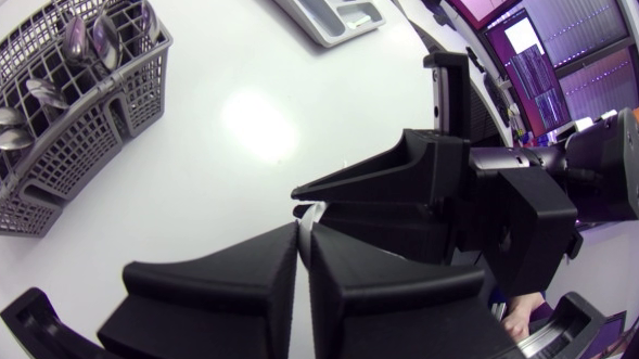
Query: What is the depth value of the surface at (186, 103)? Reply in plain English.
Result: I'd say 24.6 centimetres.
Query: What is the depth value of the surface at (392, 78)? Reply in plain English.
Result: I'd say 49.2 centimetres.
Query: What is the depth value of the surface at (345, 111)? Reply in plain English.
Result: I'd say 38.2 centimetres.
